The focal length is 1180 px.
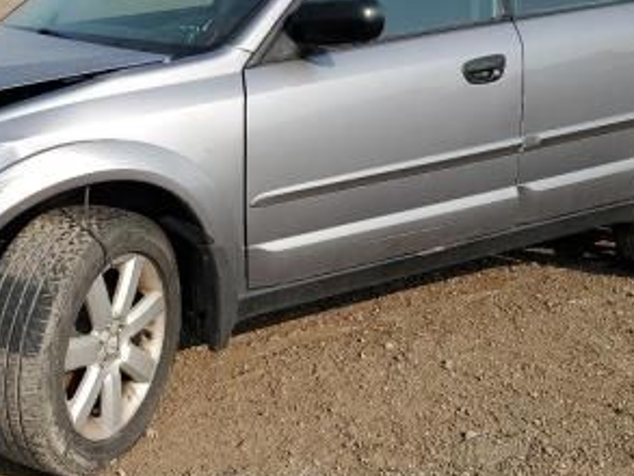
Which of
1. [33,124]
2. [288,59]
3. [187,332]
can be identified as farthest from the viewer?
[187,332]

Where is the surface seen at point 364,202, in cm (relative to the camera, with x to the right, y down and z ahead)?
(16, -12, 399)

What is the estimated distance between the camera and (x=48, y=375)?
10.4 ft

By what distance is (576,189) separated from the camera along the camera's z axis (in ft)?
15.4

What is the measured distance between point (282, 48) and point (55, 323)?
1.19 metres

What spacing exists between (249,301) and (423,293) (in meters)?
1.43

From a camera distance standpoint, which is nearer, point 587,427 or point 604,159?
point 587,427

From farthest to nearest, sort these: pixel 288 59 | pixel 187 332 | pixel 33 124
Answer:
pixel 187 332
pixel 288 59
pixel 33 124

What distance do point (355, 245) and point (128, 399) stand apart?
958 mm

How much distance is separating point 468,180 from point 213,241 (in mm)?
1118

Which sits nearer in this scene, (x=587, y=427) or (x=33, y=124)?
(x=33, y=124)

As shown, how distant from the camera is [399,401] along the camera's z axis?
404 centimetres

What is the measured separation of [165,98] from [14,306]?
2.55 ft

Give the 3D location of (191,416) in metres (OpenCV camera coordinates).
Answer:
(-0.41, 0.59, 3.88)

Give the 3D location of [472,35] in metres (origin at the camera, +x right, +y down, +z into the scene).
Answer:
(0.55, -0.72, 4.25)

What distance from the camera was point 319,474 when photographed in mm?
3534

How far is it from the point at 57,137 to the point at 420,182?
1.42 metres

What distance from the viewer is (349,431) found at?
12.5ft

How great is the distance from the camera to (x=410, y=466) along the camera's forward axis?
3.61m

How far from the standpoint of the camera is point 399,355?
4.41 m

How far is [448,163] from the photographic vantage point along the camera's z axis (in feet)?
13.8

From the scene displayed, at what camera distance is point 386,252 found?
4.13 m

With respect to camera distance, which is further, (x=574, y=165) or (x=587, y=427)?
(x=574, y=165)
